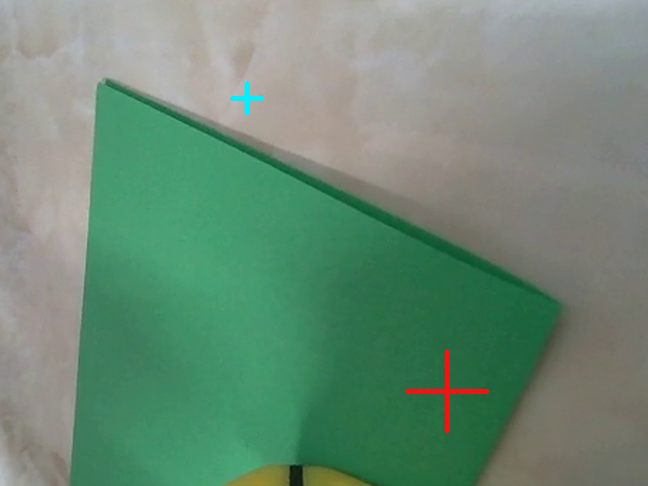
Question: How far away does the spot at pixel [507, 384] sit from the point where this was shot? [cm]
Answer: 6.8 centimeters

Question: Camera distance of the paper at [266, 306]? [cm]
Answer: 9.1 centimeters

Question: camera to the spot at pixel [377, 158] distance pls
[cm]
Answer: 7.6 centimeters

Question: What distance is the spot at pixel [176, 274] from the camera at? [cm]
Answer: 10.6 centimeters

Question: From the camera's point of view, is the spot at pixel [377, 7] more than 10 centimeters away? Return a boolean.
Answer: false

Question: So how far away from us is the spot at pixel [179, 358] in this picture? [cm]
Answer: 10.9 centimeters

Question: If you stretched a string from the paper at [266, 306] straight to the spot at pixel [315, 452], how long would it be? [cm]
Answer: 2.5 centimeters

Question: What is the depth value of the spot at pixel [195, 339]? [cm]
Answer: 10.5 centimeters

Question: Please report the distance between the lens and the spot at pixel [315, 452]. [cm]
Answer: 9.0 centimeters

